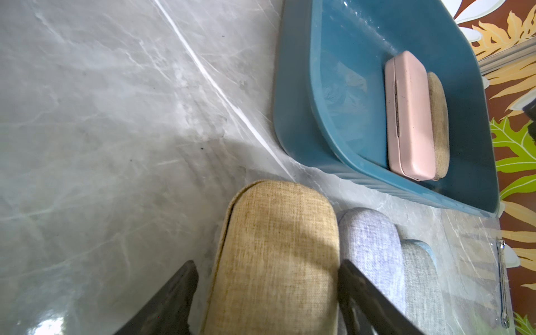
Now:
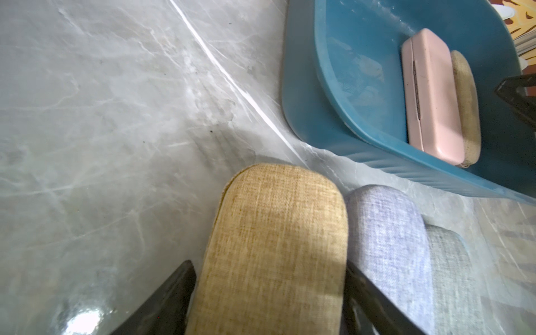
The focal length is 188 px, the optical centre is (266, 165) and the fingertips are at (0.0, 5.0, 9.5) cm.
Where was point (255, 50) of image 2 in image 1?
[247, 64]
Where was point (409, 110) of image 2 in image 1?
[389, 127]
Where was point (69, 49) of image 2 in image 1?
[47, 59]
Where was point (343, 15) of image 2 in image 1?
[334, 31]
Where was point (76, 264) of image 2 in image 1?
[55, 293]
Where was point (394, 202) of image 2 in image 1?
[379, 226]
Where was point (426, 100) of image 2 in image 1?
[405, 119]
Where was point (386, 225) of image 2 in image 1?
[373, 250]
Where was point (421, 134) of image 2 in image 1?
[400, 151]
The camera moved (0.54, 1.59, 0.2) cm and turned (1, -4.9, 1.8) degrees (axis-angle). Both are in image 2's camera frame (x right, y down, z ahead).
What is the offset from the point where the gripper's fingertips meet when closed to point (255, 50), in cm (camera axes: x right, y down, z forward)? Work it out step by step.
Match in image 1: (247, 64)
Lens distortion: small
Without the rotation = (247, 64) rotated by (-1, 4.9, -1.8) degrees = (260, 69)
Shift in y = 69 - 50 = 19 px
Pixels from centre = 69 - 165 = -96 px
Depth = (focal length * move down - pixels from centre * move ahead) / shift = (188 * 1.59 - (-96) * 0.2) / 19 = (298.92 - (-19.2)) / 19 = 318.12 / 19 = 16.7 cm
Right of the camera ~ -1.0 cm
Down from the camera ~ -9.6 cm
From the fingertips = (right, down, depth) - fingertips = (-1.0, -9.6, 16.7) - (0.0, 5.0, 9.5) = (-1.0, -14.6, 7.2) cm
Between the fingers? no
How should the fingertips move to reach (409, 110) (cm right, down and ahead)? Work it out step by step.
Match in image 1: (389, 127)
Lens distortion: small, but non-square pixels can throw off triangulation
Depth ~ 23.8 cm
Right of the camera ~ 18.1 cm
Down from the camera ~ -6.5 cm
From the fingertips = (right, down, depth) - fingertips = (18.1, -6.5, 23.8) - (0.0, 5.0, 9.5) = (18.1, -11.5, 14.3) cm
Between the fingers? no
